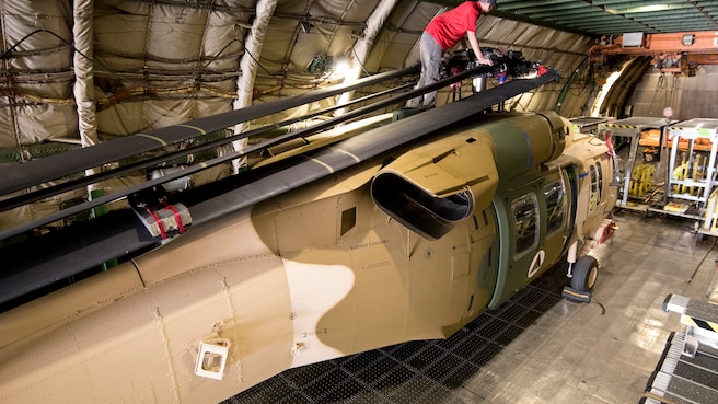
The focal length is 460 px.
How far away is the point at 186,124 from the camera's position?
4.31 meters

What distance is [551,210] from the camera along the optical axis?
6.80 m

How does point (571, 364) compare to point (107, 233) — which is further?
point (571, 364)

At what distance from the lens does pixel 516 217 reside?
607cm

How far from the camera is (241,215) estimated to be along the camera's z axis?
4.17 metres

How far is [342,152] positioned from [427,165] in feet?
2.80

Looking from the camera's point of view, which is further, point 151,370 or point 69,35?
point 69,35

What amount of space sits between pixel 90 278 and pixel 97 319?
332mm

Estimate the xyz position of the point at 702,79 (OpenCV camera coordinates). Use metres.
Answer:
(14.65, -5.22, 19.48)

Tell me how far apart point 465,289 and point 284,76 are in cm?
630

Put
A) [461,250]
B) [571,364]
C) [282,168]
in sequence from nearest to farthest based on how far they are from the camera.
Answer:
[282,168] < [461,250] < [571,364]

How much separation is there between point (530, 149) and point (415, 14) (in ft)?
20.3

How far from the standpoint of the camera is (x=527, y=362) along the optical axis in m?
6.41

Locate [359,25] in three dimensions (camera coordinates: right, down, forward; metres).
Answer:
(0.02, -3.79, 10.06)

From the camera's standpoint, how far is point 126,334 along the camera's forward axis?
11.5 feet

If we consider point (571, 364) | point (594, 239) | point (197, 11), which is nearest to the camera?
point (571, 364)

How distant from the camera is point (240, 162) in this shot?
932 cm

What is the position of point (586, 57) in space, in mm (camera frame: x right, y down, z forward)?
(8944, -5676, 18098)

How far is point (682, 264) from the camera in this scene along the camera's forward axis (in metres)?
9.68

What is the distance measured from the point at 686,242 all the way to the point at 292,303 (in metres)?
10.7

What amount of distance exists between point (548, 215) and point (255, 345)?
469cm

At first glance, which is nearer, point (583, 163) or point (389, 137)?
point (389, 137)

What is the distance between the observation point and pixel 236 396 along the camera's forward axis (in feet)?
19.3
